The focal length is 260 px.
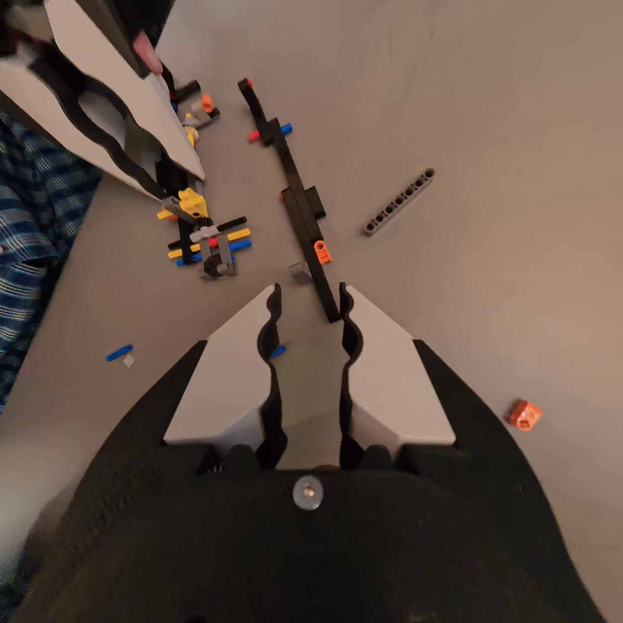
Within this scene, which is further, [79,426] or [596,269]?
[79,426]

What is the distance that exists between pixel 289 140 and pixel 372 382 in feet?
0.65

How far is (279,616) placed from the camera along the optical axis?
0.04 m

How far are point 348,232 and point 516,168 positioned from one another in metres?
0.11

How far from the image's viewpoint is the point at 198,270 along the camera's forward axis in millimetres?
208

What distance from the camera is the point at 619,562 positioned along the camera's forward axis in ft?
0.44

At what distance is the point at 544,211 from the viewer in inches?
6.09

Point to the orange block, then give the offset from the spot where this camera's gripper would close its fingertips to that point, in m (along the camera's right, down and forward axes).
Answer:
[524, 414], offset (0.116, 0.071, -0.010)

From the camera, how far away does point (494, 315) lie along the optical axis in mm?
157

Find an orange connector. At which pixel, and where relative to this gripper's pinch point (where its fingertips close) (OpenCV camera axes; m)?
(322, 251), offset (0.007, -0.027, 0.028)

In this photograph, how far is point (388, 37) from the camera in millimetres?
186

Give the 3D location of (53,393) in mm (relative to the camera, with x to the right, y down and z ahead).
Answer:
(-232, 74, 235)

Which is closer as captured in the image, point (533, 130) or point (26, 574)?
point (533, 130)

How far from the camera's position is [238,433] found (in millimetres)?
64

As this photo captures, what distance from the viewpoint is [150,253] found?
0.728 feet

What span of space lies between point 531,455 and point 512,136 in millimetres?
189

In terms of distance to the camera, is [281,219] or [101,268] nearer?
[281,219]

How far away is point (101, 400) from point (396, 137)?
1.016 feet

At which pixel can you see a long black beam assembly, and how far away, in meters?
(300, 209), 0.186 meters

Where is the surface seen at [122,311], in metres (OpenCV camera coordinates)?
(-0.162, 0.000, 0.224)
